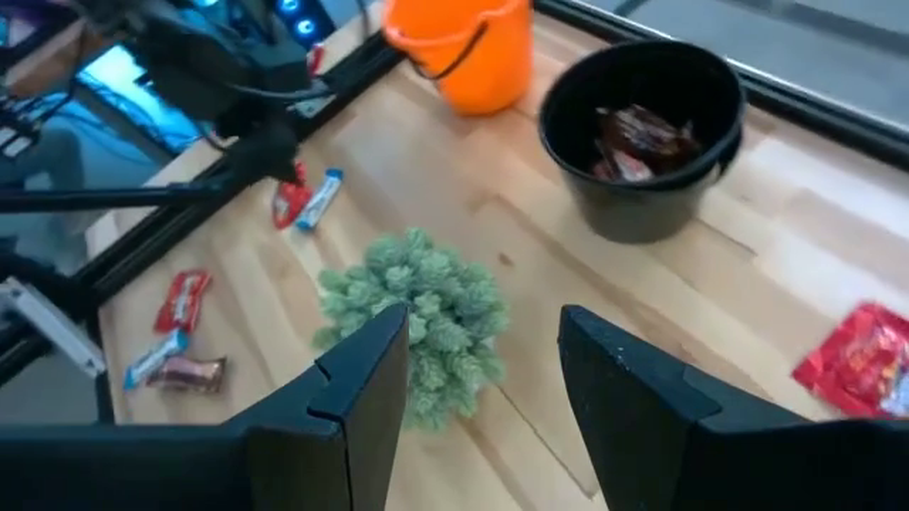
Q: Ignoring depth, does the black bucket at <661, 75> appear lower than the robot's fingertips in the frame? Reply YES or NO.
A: NO.
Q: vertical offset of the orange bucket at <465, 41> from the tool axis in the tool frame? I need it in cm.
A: 8.8 centimeters up.
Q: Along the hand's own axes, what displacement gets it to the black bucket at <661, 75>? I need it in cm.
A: 16.4 centimeters right, 5.9 centimeters up, 31.8 centimeters forward.
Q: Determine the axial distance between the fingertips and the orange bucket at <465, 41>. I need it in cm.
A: 37.6 centimeters.
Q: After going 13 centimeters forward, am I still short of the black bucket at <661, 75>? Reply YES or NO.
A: YES.
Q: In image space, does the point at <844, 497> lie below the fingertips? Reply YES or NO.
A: YES.
